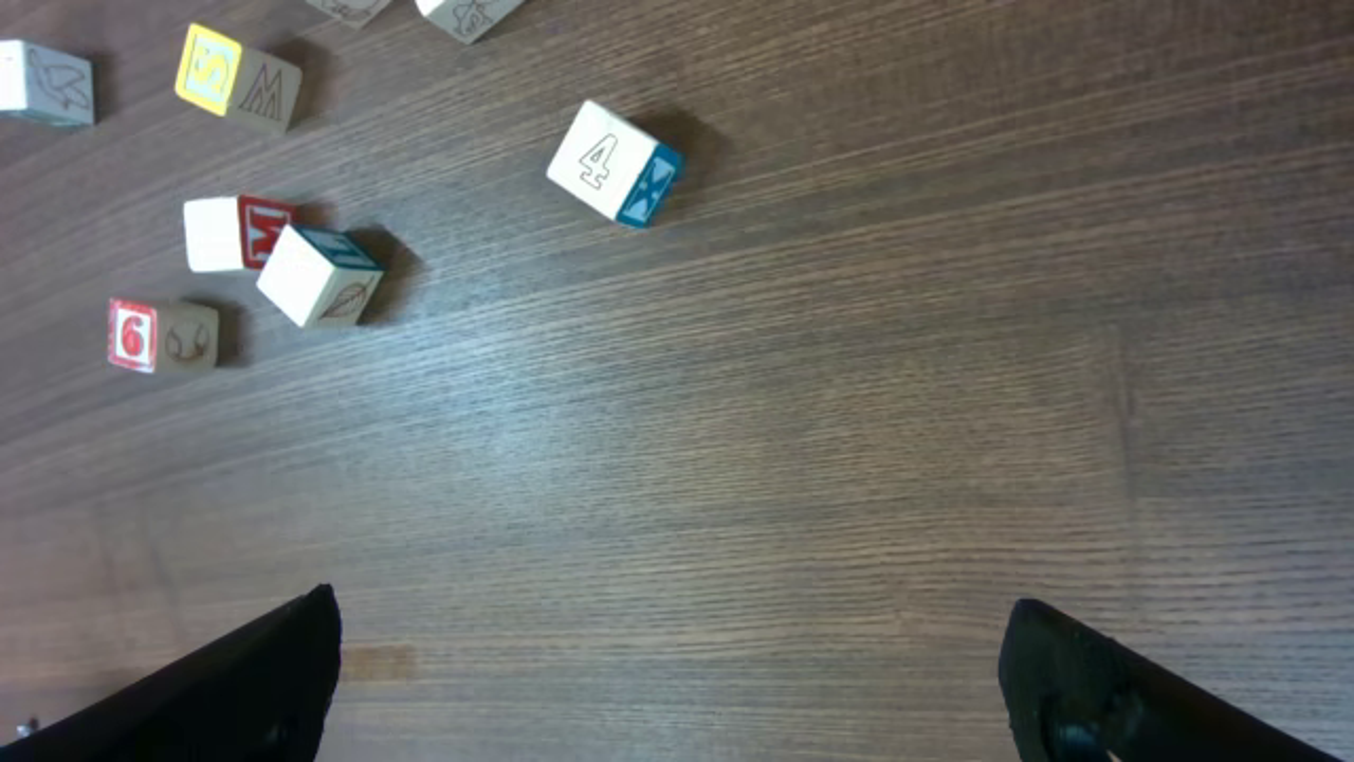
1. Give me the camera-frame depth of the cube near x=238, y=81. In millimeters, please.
275 mm
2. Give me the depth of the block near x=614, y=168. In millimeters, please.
229 mm
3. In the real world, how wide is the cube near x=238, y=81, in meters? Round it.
0.03 m
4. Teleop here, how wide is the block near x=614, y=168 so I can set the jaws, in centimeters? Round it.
4 cm
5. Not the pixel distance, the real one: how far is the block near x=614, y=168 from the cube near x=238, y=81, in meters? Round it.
0.17 m
